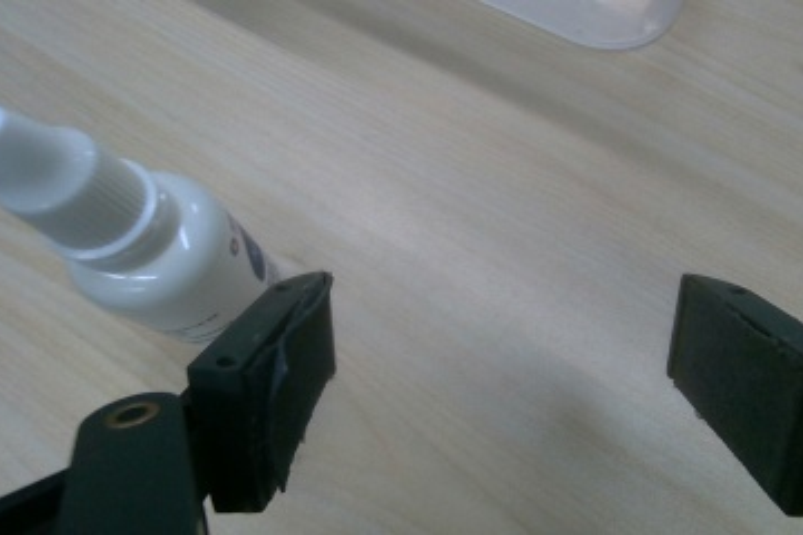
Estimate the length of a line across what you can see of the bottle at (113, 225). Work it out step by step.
Physical size ≈ 2.6 cm
Endpoints: (85, 292), (140, 165)
Apparent size = √((140 - 85)² + (292 - 165)²) = 138 px
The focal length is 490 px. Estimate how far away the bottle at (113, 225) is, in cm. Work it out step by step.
Depth = focal length · physical size / apparent size = 490 · 2.6 / 138 = 9.2 cm
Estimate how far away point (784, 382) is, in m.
0.069
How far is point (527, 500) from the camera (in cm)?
12.5
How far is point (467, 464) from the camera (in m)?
0.128
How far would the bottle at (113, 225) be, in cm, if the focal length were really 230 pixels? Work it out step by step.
Depth = focal length · physical size / apparent size = 230 · 2.6 / 138 = 4.3 cm
